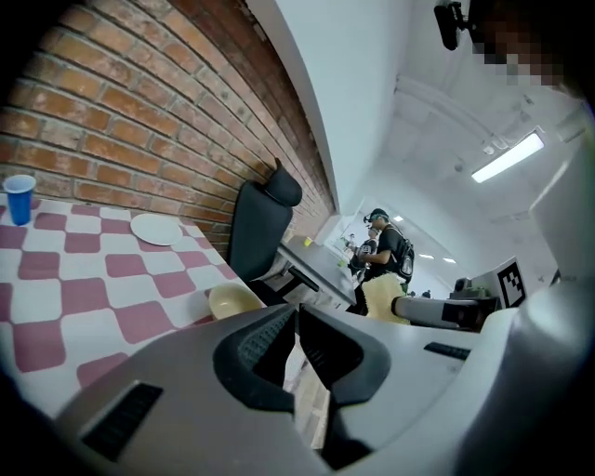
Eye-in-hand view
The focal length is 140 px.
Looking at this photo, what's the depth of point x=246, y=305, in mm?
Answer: Around 302 millimetres
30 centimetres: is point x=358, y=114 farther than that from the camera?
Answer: Yes
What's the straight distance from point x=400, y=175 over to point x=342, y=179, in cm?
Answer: Around 213.8 centimetres
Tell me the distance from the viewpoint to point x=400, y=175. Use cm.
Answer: Around 247.5 centimetres
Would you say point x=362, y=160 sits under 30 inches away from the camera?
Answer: No
